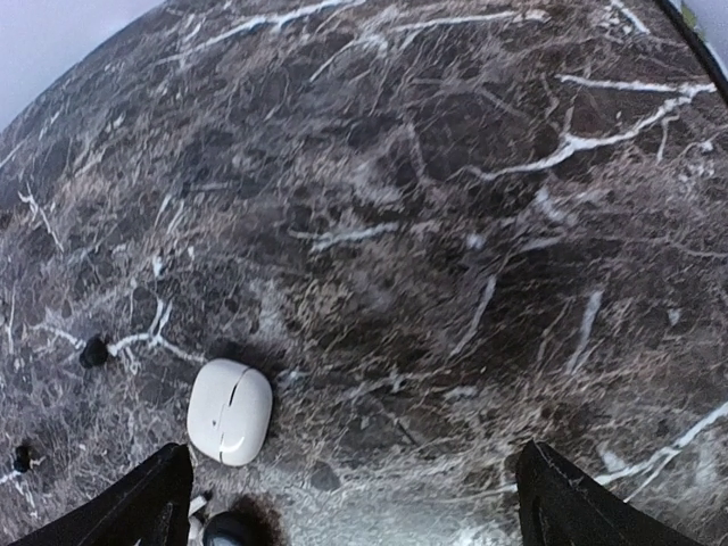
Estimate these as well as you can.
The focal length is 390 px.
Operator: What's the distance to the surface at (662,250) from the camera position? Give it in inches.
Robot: 6 inches
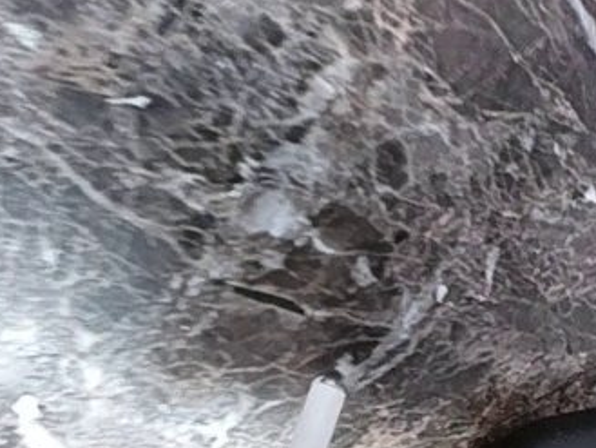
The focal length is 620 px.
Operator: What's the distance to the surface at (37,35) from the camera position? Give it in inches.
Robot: 5 inches
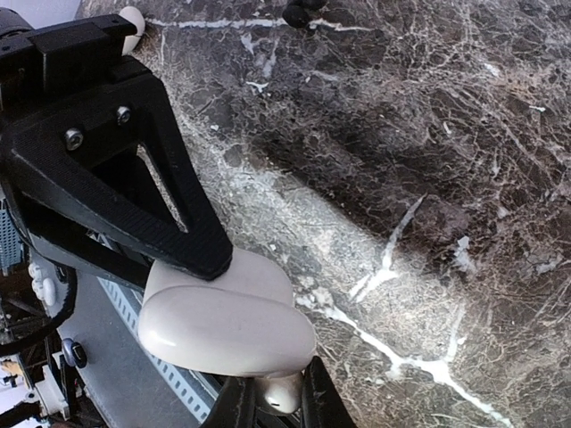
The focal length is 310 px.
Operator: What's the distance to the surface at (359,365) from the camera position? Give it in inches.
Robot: 7 inches
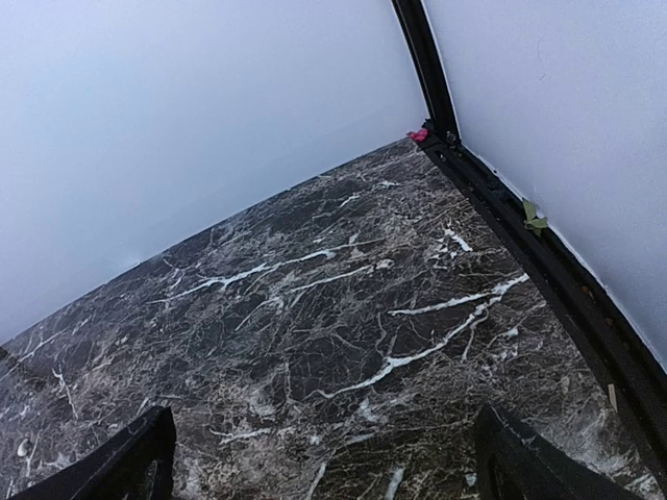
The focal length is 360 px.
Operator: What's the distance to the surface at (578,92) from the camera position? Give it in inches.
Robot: 7 inches
